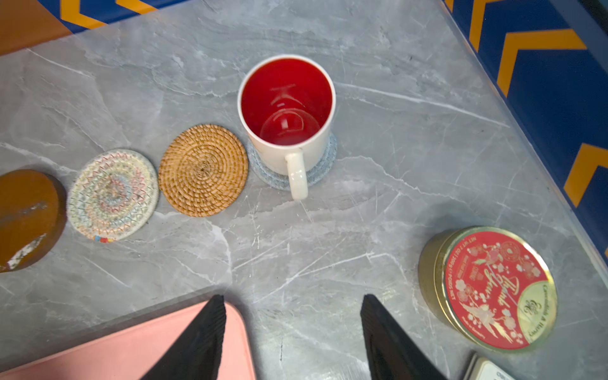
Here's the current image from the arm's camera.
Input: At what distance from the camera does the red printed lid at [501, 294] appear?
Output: It's roughly 18.6 centimeters from the lens.
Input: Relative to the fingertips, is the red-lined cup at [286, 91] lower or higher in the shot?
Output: In the shot, the red-lined cup at [286, 91] appears higher than the fingertips.
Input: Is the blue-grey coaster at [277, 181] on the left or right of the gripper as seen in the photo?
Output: left
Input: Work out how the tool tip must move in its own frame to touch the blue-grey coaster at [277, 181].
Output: You'd move 2.0 centimeters left, 2.2 centimeters down and 16.3 centimeters forward.
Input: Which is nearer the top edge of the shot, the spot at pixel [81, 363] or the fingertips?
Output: The fingertips are closer to the top edge than the spot at pixel [81, 363].
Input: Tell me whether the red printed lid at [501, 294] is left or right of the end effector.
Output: I'd say right.
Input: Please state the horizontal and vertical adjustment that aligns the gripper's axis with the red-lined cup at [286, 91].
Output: The in-plane displacement from the gripper axis to the red-lined cup at [286, 91] amounts to 0.8 centimeters left and 6.8 centimeters up.
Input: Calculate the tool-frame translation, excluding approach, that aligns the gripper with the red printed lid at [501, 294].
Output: Aligning the claw with the red printed lid at [501, 294] in the end effector's frame takes 18.1 centimeters right and 7.8 centimeters down.
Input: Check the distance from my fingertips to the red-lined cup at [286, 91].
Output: Around 19.0 centimeters, I'd say.
